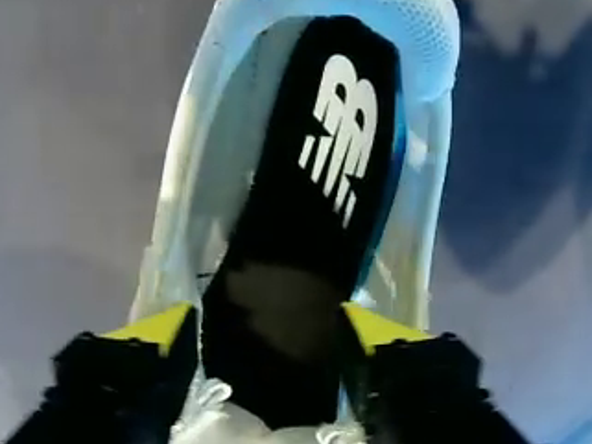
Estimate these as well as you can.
The depth of the black insole near (340, 124) is 13.5 centimeters.
The depth of the spot at (465, 188) is 19.1 centimeters.
The depth of the spot at (13, 24) is 14.4 centimeters.
